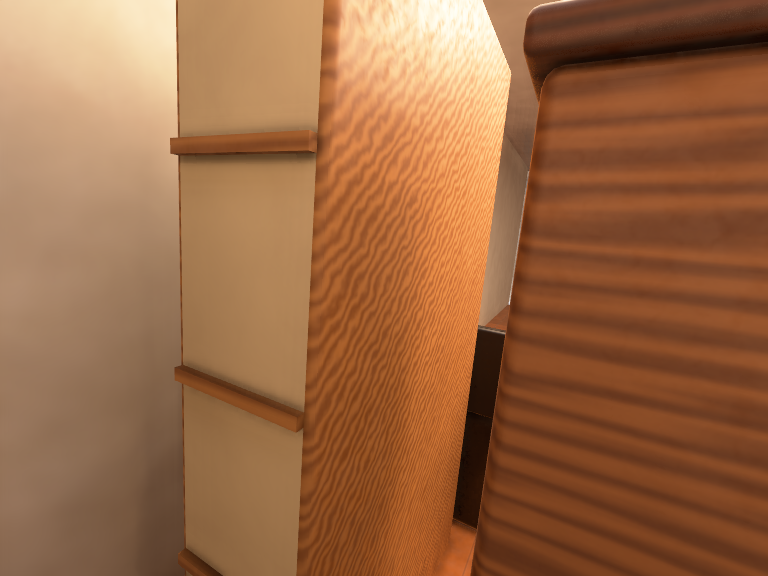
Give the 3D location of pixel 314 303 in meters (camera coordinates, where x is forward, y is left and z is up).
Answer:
(0.618, 0.119, -0.027)

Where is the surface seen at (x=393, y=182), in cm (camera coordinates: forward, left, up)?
(77.9, -2.0, 22.8)

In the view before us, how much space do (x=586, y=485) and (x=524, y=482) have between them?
9.7 cm

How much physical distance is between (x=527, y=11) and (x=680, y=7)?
2734 mm

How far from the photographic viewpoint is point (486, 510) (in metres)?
0.675

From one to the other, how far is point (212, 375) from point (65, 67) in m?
0.931

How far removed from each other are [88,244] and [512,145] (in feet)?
21.736

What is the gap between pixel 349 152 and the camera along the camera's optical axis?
0.621 meters

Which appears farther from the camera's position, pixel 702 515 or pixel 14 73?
pixel 14 73

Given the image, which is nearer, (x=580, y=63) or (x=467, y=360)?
(x=580, y=63)

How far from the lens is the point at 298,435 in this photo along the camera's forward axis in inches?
26.32

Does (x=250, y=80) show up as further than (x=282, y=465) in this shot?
No

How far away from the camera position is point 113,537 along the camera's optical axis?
1.263 meters

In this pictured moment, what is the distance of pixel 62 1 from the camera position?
36.84 inches

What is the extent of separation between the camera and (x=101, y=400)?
116.2 centimetres

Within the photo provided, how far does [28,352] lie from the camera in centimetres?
98.3

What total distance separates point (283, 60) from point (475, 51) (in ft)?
2.578

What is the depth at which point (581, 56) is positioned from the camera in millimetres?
525

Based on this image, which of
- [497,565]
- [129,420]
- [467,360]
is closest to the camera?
[497,565]

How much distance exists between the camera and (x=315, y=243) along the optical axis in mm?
601

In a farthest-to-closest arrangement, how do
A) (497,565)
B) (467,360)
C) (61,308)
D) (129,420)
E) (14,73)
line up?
(467,360) > (129,420) > (61,308) > (14,73) > (497,565)

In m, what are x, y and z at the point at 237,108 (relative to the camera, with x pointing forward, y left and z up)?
(0.646, 0.262, 0.321)

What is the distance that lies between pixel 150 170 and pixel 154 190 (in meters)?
0.064
